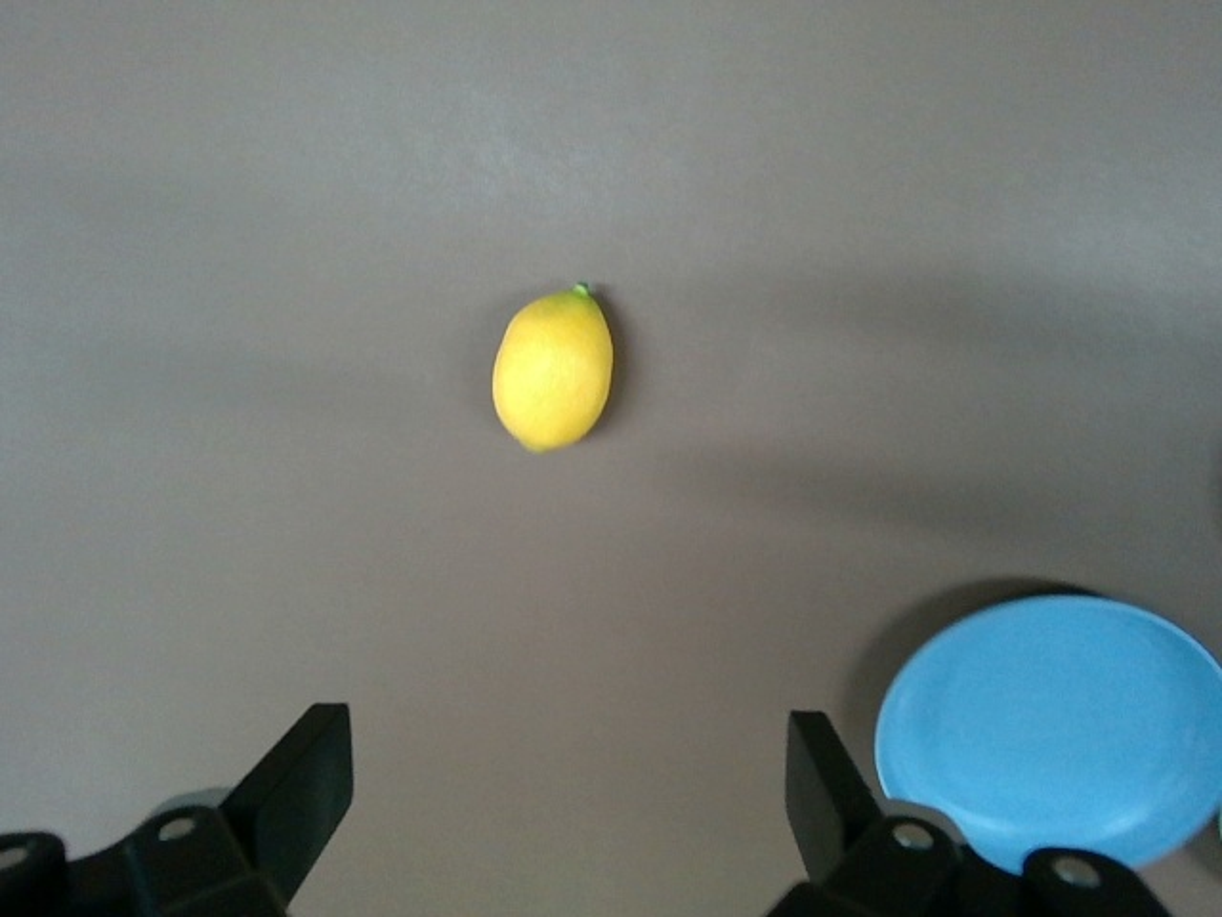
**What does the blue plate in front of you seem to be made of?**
The blue plate seems to be made of plastic.

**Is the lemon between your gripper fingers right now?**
No, the lemon is lying on the surface beyond your gripper fingers.

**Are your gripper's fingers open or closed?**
Wide open

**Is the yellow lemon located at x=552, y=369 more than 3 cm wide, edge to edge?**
Yes.

